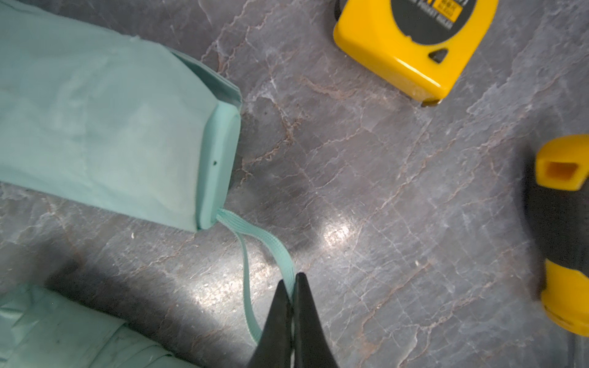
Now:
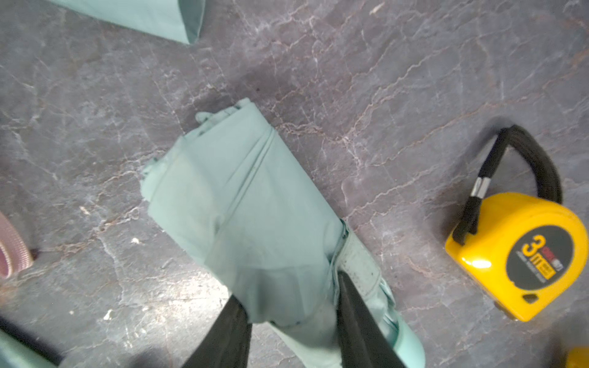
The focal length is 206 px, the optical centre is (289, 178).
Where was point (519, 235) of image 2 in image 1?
out of view
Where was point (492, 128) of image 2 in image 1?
out of view
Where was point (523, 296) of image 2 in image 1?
[429, 55]
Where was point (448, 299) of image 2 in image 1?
[369, 121]
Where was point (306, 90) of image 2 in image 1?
out of view
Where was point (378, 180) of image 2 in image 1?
out of view
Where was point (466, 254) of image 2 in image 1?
[344, 20]
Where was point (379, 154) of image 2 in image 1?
out of view
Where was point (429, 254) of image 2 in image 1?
[329, 67]
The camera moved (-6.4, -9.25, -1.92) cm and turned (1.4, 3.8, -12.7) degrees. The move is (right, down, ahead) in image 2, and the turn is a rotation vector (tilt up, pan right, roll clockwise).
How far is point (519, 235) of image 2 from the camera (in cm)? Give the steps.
Match in image 1: out of view, so can't triangulate
Depth by eye ~ 10.3 cm
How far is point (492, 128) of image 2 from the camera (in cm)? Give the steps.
Match in image 1: out of view, so can't triangulate
Depth by eye ~ 12.3 cm
